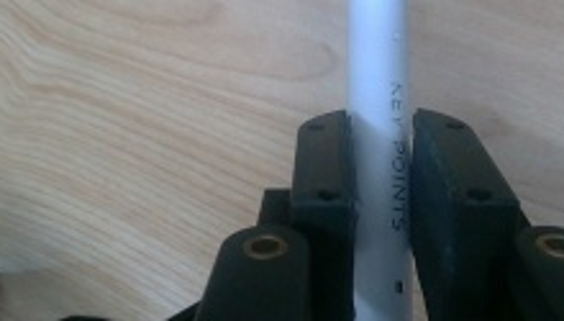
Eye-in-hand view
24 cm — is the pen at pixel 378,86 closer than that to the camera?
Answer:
Yes
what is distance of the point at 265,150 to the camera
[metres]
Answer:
0.157 m
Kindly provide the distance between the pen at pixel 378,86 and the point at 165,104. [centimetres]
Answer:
9.0 cm
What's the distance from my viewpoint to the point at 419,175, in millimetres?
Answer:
91 mm
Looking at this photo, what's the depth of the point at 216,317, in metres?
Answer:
0.061 m
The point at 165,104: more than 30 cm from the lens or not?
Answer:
No
